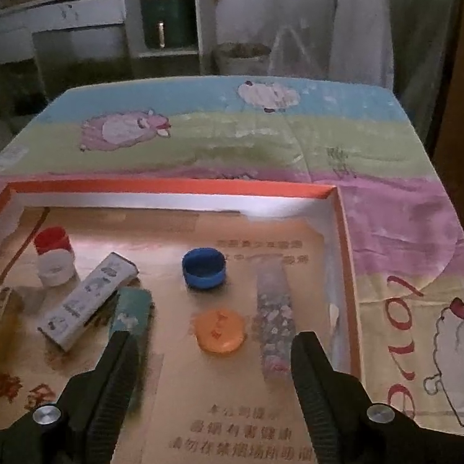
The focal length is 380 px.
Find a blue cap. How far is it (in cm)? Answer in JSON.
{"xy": [204, 267], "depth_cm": 25.7}
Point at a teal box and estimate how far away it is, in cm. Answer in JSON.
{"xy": [132, 313], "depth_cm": 23.2}
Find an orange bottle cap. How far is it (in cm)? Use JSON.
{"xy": [220, 331], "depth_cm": 22.0}
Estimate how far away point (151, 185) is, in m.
0.31
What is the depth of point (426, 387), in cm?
19.6
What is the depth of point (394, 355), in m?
0.21
